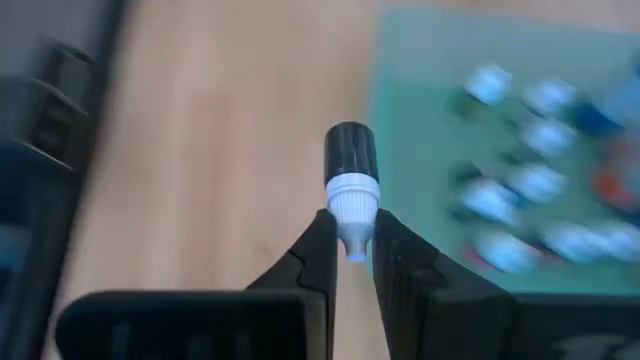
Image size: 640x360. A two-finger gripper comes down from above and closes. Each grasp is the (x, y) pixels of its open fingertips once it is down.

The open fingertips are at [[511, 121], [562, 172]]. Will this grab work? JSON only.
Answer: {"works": true}

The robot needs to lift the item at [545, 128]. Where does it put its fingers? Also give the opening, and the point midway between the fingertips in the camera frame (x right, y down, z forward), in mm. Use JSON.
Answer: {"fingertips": [[519, 122], [562, 166]], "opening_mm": 48, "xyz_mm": [181, -29, 262]}

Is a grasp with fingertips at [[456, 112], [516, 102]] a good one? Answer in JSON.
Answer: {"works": false, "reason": "slips"}

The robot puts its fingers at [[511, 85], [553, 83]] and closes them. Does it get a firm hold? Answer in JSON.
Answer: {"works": false, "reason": "misses"}

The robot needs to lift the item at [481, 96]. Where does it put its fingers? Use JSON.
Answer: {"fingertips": [[460, 78], [504, 109]]}

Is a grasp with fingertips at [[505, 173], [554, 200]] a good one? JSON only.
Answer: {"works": true}

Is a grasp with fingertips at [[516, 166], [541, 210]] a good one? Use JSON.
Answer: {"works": true}

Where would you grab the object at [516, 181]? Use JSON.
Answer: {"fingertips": [[482, 229], [545, 164]]}

